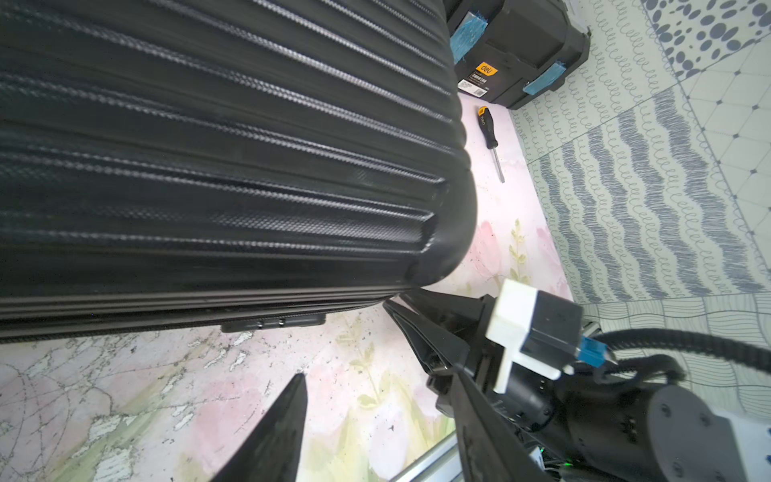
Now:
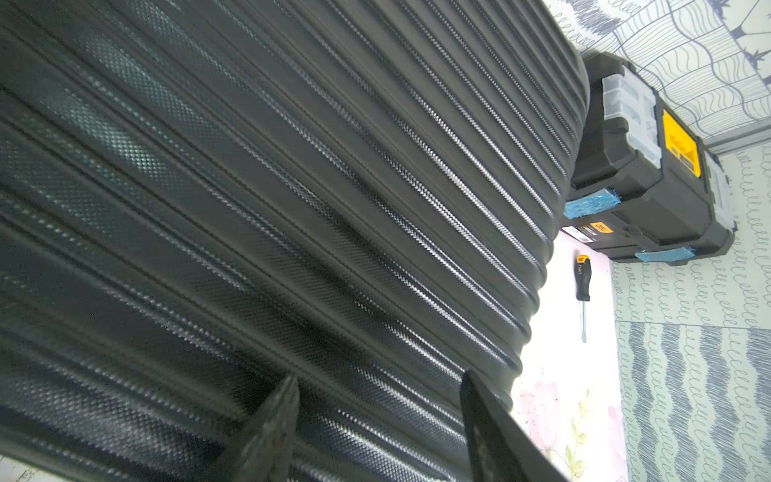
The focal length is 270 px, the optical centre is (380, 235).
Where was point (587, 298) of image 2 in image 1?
[495, 143]
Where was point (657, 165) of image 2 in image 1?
out of view
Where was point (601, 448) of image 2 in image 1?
[539, 262]
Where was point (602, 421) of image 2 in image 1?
[535, 241]
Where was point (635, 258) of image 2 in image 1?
[525, 96]
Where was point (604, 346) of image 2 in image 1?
[522, 183]
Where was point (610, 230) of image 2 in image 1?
[494, 70]
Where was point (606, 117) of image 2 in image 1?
out of view
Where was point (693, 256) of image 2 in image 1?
[565, 70]
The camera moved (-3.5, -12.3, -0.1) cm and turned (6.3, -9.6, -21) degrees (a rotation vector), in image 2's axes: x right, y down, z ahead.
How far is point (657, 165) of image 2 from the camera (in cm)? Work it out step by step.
Same point in image 1: out of view, so can't triangulate
Depth by eye ≈ 37.6 cm
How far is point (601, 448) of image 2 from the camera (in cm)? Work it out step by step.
Same point in image 1: (539, 262)
Lens distortion: small, but non-square pixels can throw off triangulation
Depth by eye ≈ 49.9 cm
